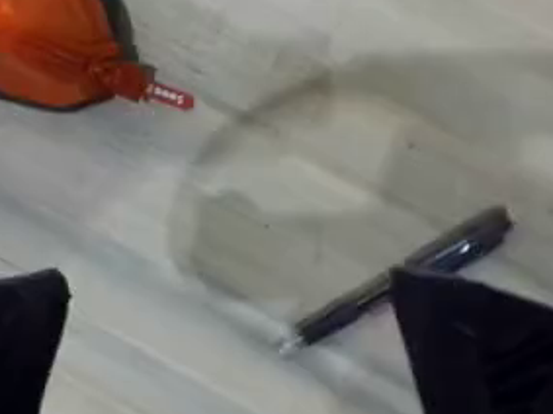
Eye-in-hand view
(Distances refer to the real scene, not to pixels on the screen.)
Please estimate how far the spot at column 491, row 41 lies from the spot at column 75, row 8. About 20.6 cm.
At which pixel can you see a black pen, and how far away, in cm? If it isn't there, say 'n/a'. column 339, row 313, 39.7 cm
What's the camera depth reading for the spot at column 192, row 313? About 40.8 cm.
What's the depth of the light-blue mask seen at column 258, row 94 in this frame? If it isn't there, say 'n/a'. n/a
